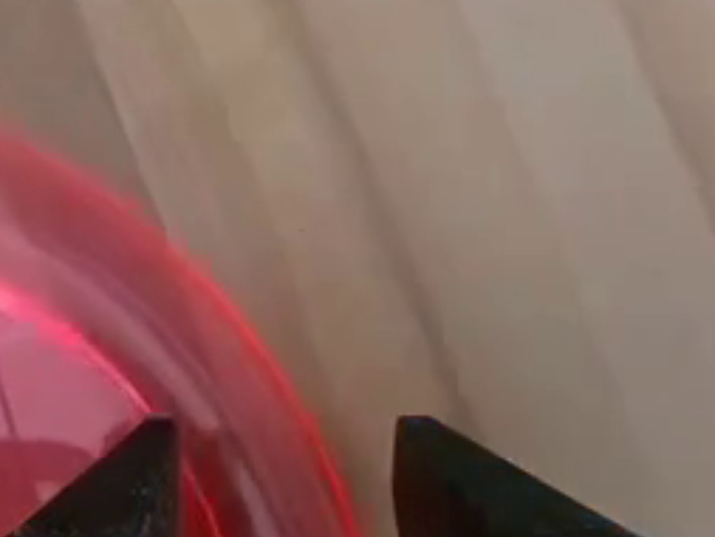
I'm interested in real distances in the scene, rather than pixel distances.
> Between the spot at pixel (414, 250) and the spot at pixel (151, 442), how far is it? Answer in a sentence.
In the real scene, the spot at pixel (151, 442) and the spot at pixel (414, 250) are separated by 45 millimeters, point to point.
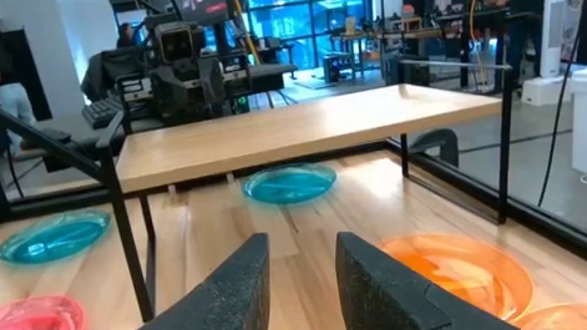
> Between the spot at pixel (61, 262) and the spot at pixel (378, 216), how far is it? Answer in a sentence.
In the real scene, the spot at pixel (378, 216) and the spot at pixel (61, 262) are separated by 424 millimeters, point to point.
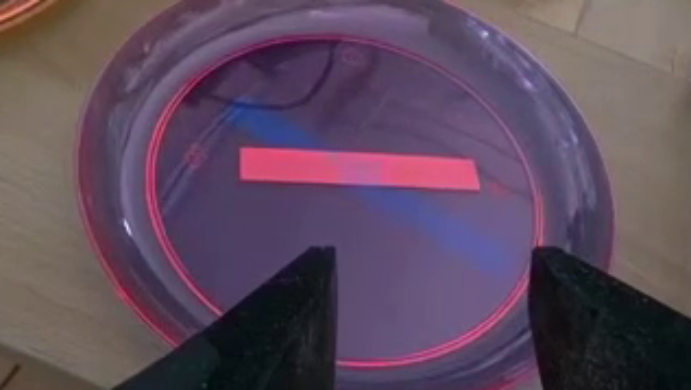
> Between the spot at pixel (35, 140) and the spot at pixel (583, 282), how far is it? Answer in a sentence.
In the real scene, the spot at pixel (583, 282) and the spot at pixel (35, 140) are separated by 169 millimeters, point to point.
